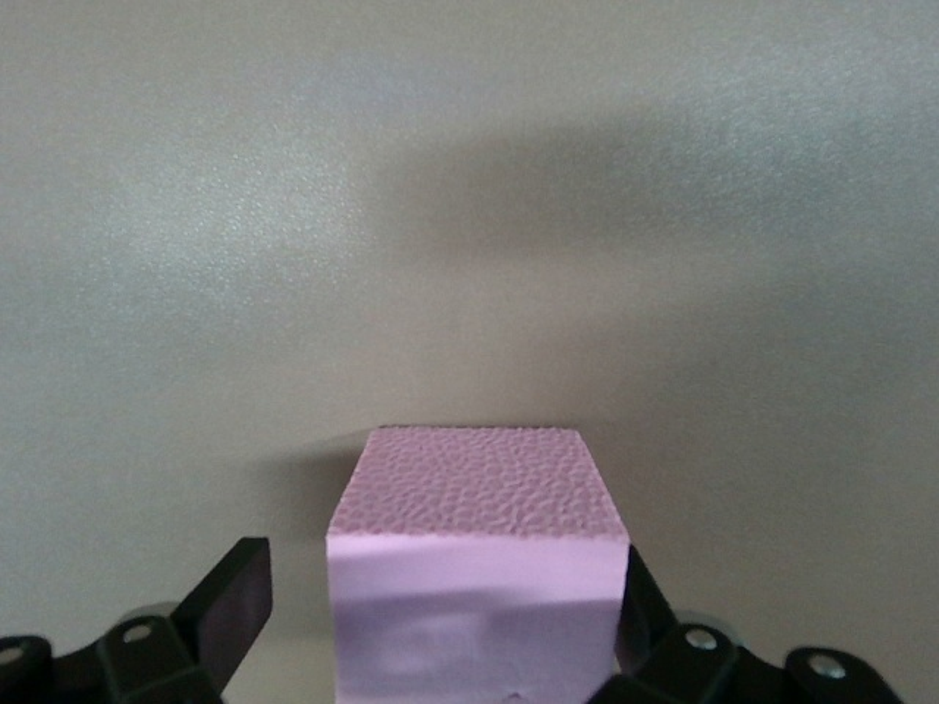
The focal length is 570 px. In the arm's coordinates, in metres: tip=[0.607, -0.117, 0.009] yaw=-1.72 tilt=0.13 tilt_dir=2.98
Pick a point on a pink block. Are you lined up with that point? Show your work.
Pink block: at (471, 563)
Spot straight below the gripper: (438, 573)
Offset right in the picture: about 0.010 m
Offset up in the picture: about 0.032 m
Picture right, in the arm's axes = (cos(yaw), sin(yaw)) = (cos(-1.72), sin(-1.72)) = (-0.149, -0.989)
Picture up, in the arm's axes = (-sin(yaw), cos(yaw)) = (0.989, -0.149)
Move = offset right * picture right + offset up * picture up = 0.010 * (-0.149, -0.989) + 0.032 * (0.989, -0.149) = (0.030, -0.015) m
Target = tip + move = (0.607, -0.117) + (0.030, -0.015) = (0.637, -0.132) m
Distance to move = sqrt(0.030^2 + (-0.015)^2) = 0.034 m
Lined up (within 0.02 m)? 0.034 >= 0.02, so no
